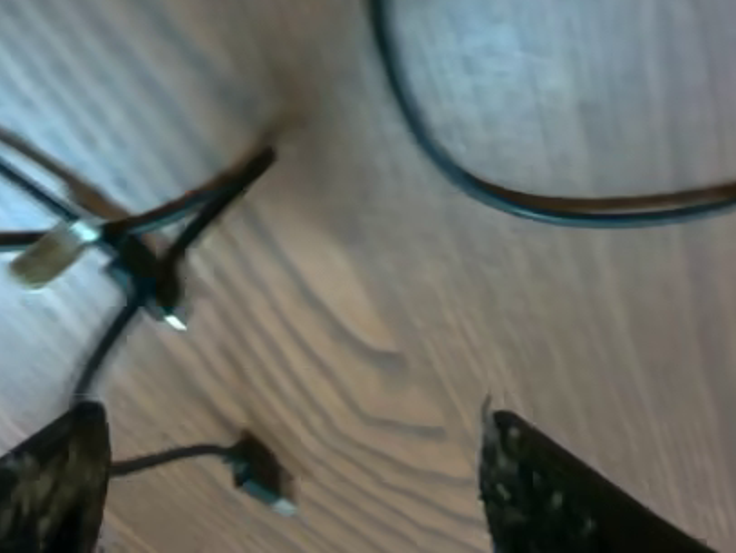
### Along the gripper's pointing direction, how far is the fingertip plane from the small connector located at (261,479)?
About 7.4 cm.

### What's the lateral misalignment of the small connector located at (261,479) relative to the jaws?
For the small connector located at (261,479): 1.4 cm left.

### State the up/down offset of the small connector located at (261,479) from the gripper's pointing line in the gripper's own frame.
Nudge it 9.6 cm down.

